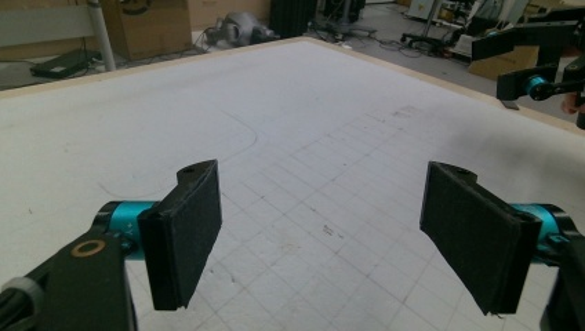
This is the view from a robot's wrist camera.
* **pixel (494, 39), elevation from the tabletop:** 0.102 meters.
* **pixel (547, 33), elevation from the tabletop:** 0.118 meters.
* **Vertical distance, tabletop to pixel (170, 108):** 0.000 meters.
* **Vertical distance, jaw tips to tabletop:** 0.089 meters.
